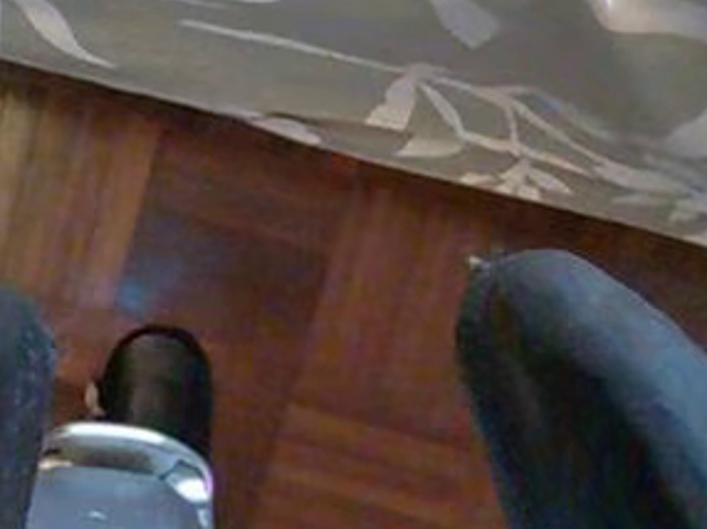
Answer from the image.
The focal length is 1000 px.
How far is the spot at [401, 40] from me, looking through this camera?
Its depth is about 13.5 inches.
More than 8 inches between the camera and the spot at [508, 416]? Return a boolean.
false
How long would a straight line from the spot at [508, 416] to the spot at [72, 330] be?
Estimated: 23.0 inches.
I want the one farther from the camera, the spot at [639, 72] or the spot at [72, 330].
The spot at [72, 330], it's more distant.
